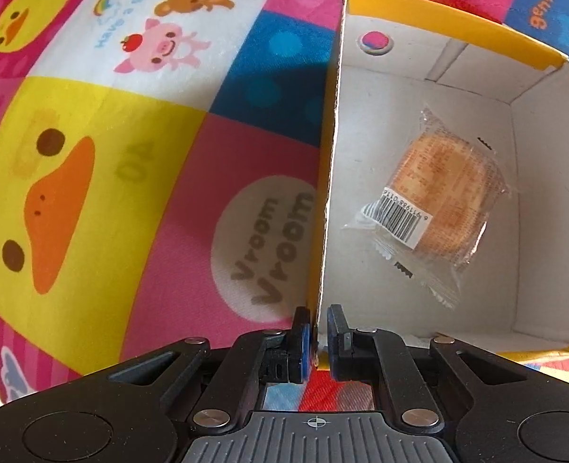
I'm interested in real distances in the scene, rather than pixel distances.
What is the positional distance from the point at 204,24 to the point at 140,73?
0.060 meters

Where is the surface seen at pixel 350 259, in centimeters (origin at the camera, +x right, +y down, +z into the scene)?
(3.5, 1.5, 18.9)

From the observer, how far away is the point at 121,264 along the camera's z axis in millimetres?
204

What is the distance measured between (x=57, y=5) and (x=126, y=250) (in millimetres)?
289

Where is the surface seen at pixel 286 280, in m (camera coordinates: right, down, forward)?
(0.001, 0.030, 0.211)

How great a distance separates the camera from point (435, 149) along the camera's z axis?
19.1 cm

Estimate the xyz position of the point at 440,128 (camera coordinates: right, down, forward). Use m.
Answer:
(0.096, -0.065, 0.198)

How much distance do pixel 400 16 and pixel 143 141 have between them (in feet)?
0.573

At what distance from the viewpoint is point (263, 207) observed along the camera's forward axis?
216 millimetres

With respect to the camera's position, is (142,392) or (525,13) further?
(525,13)

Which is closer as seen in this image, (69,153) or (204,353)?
(204,353)

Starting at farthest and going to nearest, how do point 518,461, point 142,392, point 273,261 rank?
point 273,261, point 142,392, point 518,461

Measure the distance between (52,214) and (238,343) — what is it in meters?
0.191

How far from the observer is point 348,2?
0.152 metres

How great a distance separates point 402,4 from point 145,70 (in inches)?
7.04

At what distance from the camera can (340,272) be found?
0.188m

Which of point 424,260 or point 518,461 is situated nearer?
point 518,461

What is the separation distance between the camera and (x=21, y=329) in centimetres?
19.8

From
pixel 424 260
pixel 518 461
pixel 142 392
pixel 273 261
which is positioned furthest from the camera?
pixel 273 261

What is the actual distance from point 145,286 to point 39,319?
0.092 m

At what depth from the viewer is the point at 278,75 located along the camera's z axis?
22.7cm

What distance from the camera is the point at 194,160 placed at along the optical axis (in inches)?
8.53

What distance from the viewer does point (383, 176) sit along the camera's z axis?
7.69 inches
